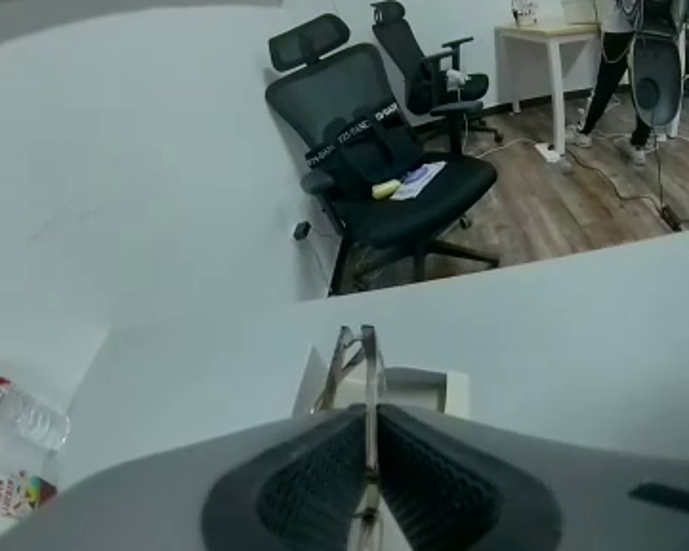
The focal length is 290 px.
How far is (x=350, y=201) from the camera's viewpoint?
1.080 metres

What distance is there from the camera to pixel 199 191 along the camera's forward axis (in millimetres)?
718

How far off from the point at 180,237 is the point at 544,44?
111.09 inches

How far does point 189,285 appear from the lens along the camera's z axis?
65.6cm

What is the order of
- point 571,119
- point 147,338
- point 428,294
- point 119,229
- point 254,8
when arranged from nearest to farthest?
point 428,294
point 147,338
point 119,229
point 254,8
point 571,119

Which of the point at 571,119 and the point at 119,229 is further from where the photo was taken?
the point at 571,119

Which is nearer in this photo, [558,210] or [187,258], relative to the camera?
[187,258]

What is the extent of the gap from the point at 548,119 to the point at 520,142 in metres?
0.471

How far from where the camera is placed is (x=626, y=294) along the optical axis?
17.0 cm

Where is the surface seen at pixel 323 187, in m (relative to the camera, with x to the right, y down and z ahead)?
(-0.062, -0.252, 0.800)

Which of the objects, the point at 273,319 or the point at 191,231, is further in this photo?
the point at 191,231

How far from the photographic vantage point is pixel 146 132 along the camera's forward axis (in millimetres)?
567

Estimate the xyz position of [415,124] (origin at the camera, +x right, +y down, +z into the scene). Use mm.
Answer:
(615, -1339, 2304)

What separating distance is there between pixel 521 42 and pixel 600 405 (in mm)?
2747

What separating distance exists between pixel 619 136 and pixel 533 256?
138.5 centimetres

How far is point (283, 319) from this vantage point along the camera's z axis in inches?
12.16

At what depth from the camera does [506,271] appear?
234mm

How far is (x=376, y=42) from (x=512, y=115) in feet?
4.220

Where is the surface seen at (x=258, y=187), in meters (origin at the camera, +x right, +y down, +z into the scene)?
(-0.305, -0.308, 0.970)

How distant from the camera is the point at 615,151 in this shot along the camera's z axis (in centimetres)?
128.0

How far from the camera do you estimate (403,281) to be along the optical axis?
4.325 ft

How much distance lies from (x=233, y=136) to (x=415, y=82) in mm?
1430

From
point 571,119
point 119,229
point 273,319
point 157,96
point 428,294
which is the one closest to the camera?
point 428,294
